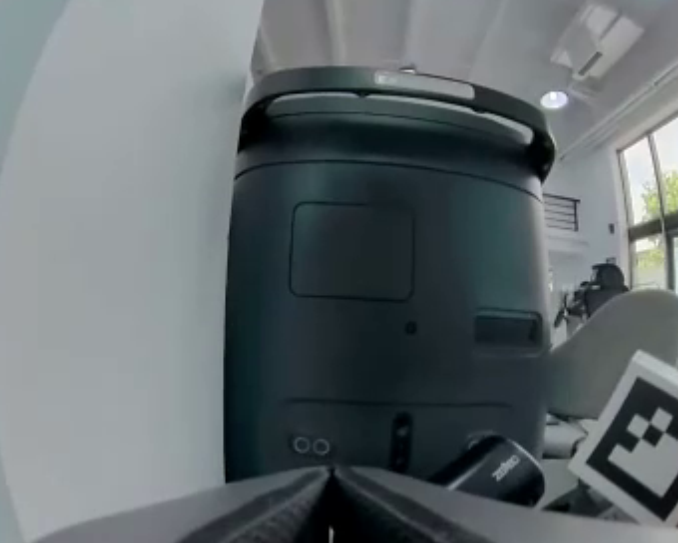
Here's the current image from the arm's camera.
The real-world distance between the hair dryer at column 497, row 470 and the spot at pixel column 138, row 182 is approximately thirty-two centimetres.
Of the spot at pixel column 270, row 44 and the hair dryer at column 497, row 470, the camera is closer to the hair dryer at column 497, row 470.
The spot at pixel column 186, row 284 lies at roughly twenty-four centimetres from the camera.
